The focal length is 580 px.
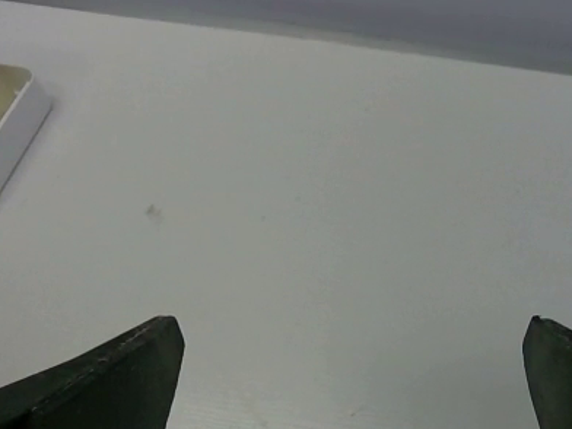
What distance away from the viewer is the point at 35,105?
2.065 ft

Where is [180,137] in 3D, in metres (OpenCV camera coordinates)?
(-0.107, -0.078, 0.613)

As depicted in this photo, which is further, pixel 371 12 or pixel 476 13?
pixel 371 12

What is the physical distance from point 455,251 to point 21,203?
0.421 metres

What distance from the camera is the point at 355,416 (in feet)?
1.450

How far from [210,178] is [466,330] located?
284mm

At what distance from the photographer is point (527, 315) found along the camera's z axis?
1.534 feet

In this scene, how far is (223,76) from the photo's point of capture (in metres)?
0.654

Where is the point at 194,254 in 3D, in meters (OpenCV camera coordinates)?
(-0.082, 0.037, 0.537)

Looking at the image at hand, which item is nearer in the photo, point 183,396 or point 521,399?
point 521,399

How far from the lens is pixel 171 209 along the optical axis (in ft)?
1.860

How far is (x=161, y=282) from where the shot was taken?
0.526 metres

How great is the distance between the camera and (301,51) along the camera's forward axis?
66.2cm

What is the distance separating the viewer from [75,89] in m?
0.666

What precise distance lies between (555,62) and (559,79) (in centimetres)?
4.1

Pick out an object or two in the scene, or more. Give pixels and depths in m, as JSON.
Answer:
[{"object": "table", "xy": [353, 326], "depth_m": 0.482}]

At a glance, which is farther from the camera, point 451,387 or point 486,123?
point 486,123

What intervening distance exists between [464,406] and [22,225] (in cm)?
43.8
